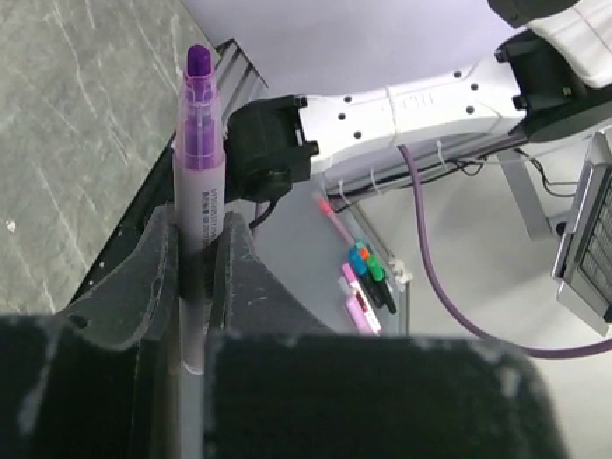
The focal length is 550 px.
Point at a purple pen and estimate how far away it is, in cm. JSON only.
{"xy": [199, 160], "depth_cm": 11.5}
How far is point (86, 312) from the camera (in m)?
0.079
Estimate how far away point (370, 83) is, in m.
0.792
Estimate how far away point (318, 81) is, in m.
0.810
